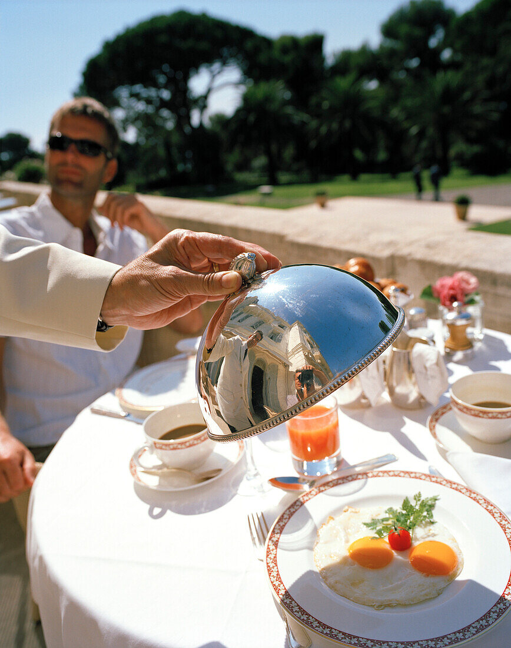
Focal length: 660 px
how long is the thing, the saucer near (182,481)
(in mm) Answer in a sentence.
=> The true length of the saucer near (182,481), not its pixel size, is 146mm.
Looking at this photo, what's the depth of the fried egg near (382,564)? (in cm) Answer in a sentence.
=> Seen from the camera, the fried egg near (382,564) lies at a depth of 68.4cm.
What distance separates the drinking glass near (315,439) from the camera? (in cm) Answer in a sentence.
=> The range from the camera to the drinking glass near (315,439) is 83.8cm.
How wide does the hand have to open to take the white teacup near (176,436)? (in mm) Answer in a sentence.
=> Edge to edge, the white teacup near (176,436) spans 98mm.
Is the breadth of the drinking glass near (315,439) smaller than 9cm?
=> Yes
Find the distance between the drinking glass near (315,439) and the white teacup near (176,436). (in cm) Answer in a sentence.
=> The drinking glass near (315,439) and the white teacup near (176,436) sit about 19.7cm from each other.
